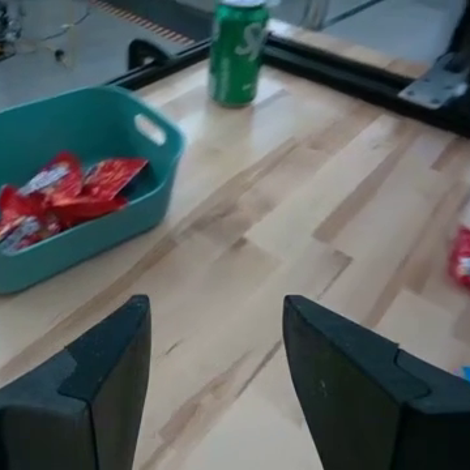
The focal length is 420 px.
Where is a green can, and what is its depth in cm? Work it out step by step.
Location: (239, 50)
Edge pixels: (211, 51), (260, 55)
Size in the image = sqrt((260 - 211)^2 + (55 - 51)^2) = 49 px
Actual size ≈ 5.9 cm
Depth = focal length * actual size / size in the image = 420 * 5.9 / 49 = 50.6 cm
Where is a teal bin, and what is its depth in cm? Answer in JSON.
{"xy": [41, 183], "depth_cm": 38.1}
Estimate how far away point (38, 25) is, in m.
3.044
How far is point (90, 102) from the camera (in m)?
0.410
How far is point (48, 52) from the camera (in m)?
2.744
